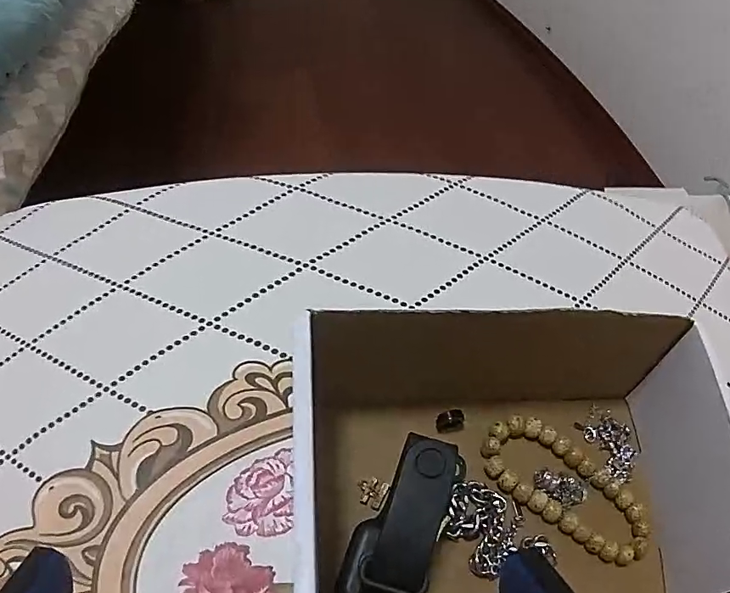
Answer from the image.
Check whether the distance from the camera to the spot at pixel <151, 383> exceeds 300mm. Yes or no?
No.
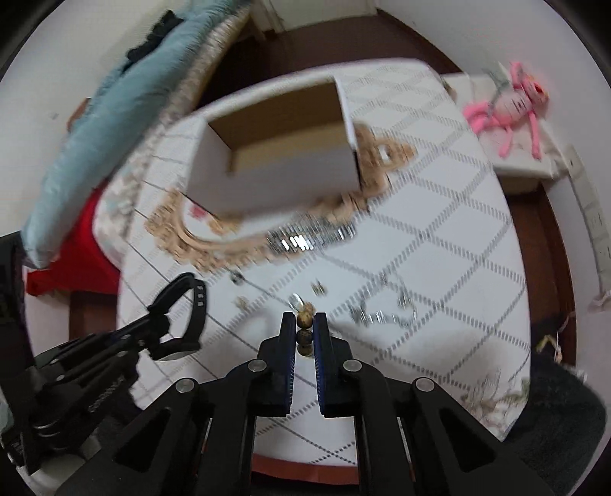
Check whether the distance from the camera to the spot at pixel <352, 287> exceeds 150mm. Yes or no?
Yes.
